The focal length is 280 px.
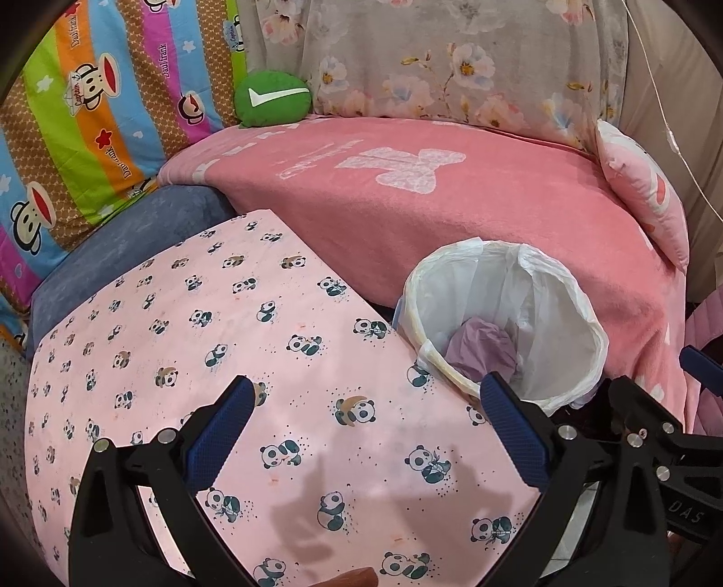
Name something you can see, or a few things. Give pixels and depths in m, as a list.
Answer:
- table (225, 316): 0.307 m

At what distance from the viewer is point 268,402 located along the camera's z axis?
9.07 inches

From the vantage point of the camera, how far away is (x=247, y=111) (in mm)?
930

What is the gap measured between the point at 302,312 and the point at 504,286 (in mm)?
290

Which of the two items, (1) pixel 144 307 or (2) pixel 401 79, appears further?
(2) pixel 401 79

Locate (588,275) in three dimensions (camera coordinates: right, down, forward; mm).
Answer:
(311, -29, 302)

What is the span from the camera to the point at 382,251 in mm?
476

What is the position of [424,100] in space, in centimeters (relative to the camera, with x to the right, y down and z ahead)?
(20.7, -71.1, 81.8)

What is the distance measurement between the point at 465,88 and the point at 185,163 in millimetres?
991

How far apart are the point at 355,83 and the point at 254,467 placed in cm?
120.6

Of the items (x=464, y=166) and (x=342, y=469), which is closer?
(x=342, y=469)

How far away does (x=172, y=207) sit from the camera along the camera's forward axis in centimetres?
60.8

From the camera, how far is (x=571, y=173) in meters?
0.518

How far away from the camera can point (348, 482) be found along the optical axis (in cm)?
18.1

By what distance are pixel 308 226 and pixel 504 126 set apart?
2.517ft

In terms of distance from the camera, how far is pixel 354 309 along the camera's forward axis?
1.011ft

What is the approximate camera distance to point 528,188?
445 millimetres
